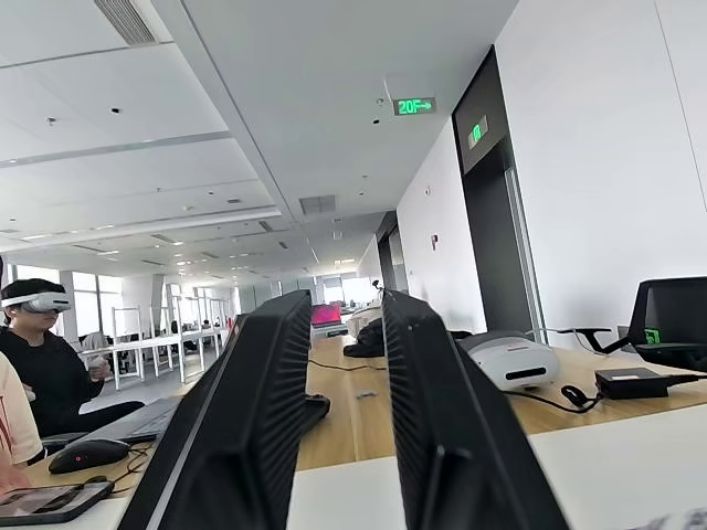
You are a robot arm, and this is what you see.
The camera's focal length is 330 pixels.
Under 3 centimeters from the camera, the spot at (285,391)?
No
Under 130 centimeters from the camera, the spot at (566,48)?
No
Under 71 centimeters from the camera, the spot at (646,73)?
No
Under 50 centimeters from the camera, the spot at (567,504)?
Yes
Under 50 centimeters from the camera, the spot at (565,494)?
Yes
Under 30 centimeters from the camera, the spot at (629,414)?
No
